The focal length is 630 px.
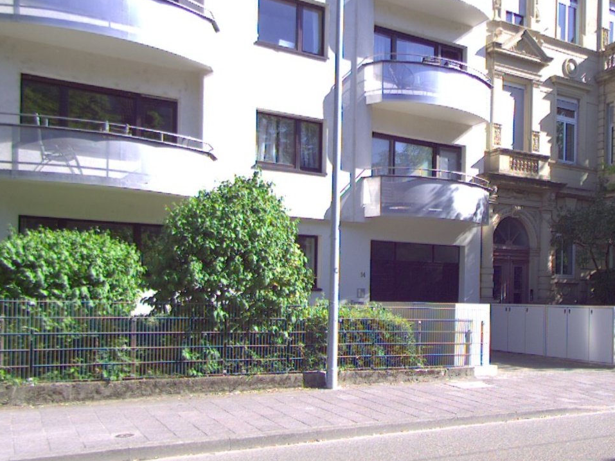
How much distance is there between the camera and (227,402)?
8154 mm

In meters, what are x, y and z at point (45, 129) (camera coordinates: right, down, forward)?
(-4.97, -1.82, 12.97)

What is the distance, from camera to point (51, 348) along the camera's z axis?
8989 mm

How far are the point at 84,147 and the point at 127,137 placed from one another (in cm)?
85

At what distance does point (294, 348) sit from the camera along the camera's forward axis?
10.2m

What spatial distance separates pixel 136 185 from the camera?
1452 centimetres

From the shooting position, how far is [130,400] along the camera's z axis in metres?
8.20

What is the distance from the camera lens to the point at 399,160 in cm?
1821

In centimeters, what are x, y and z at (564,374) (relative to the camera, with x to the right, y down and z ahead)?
(483, 257, 1131)

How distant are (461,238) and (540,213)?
130 inches

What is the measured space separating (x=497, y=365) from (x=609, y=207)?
23.5 ft

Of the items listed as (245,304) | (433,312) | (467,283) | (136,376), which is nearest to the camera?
(136,376)

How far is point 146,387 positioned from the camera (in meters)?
8.89

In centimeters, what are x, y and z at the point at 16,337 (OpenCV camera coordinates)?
(-396, 143, 904)

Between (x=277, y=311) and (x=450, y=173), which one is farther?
(x=450, y=173)

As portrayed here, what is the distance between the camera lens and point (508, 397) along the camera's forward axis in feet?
28.7

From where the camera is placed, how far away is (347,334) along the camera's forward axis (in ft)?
35.1

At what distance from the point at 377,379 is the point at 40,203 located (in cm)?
819

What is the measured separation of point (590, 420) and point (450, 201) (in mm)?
9800

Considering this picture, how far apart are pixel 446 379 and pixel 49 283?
22.8 ft

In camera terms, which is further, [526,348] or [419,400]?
[526,348]

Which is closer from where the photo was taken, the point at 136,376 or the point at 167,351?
the point at 136,376

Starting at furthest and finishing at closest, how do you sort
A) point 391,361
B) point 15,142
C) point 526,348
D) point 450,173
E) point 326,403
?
point 450,173, point 526,348, point 15,142, point 391,361, point 326,403
